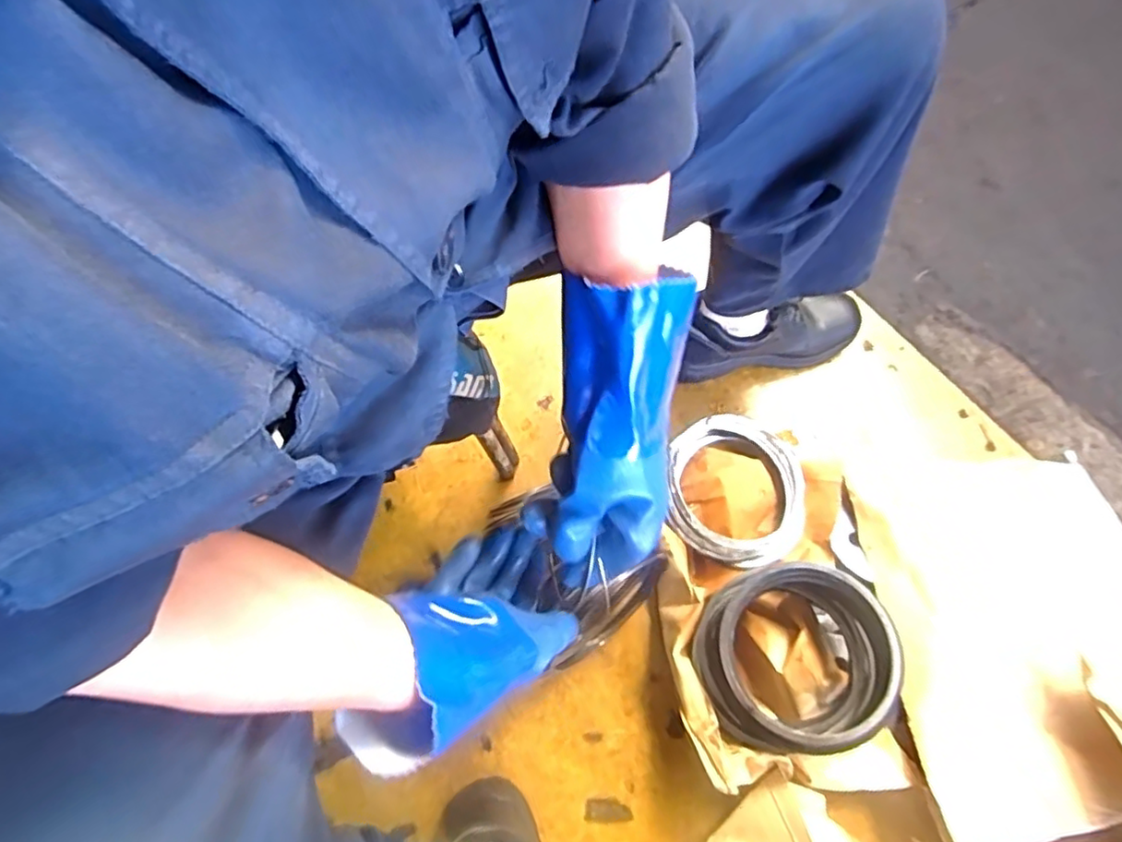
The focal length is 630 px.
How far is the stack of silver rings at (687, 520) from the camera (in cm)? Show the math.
Opposite edges: (736, 415), (736, 568)
Actual size ≈ 18.1 cm
Size in pixels = 568 - 415 = 153 px
Distance = focal length · actual size / size in pixels = 630 · 18.1 / 153 = 74.5 cm
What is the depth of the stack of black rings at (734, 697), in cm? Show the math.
Opposite edges: (692, 658), (903, 658)
Actual size ≈ 20.9 cm
Size in pixels = 903 - 692 = 211 px
Distance = focal length · actual size / size in pixels = 630 · 20.9 / 211 = 62.4 cm
